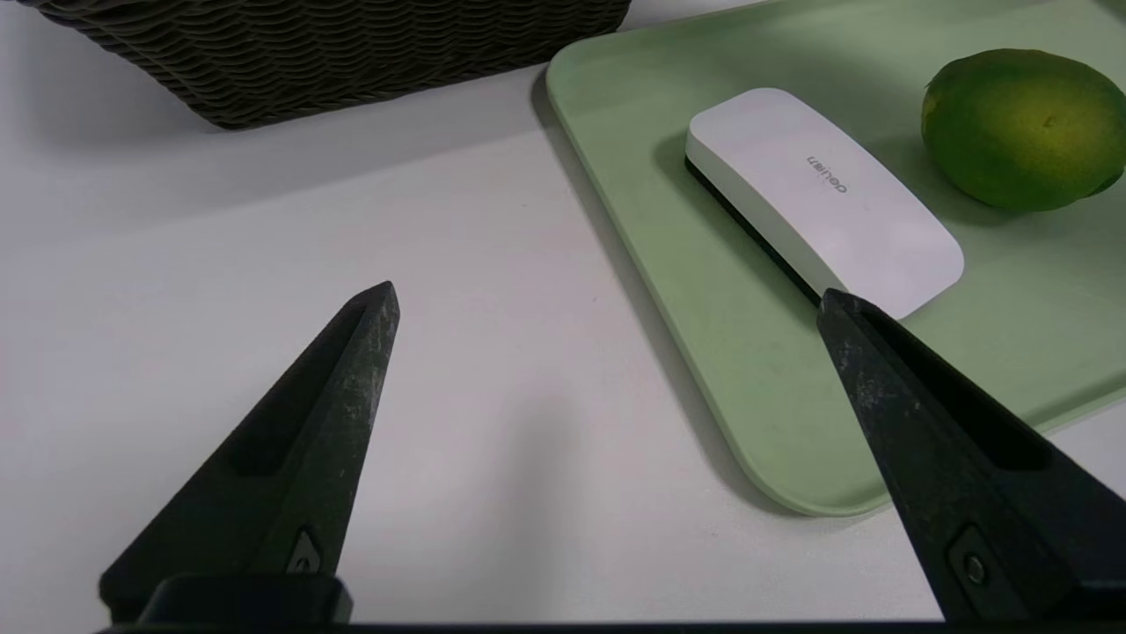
Tell me the distance from the viewpoint to the flat white case. Report lengths in centimeters. -> 23.6 cm
Tell me the distance from the camera to the green tray. Report lengths in centimeters. -> 23.6 cm
Check whether the width of the flat white case is under 9.6 cm. Answer yes or no. -> Yes
Measure longest side of the flat white case. Report lengths in centimeters. -> 12.7 cm
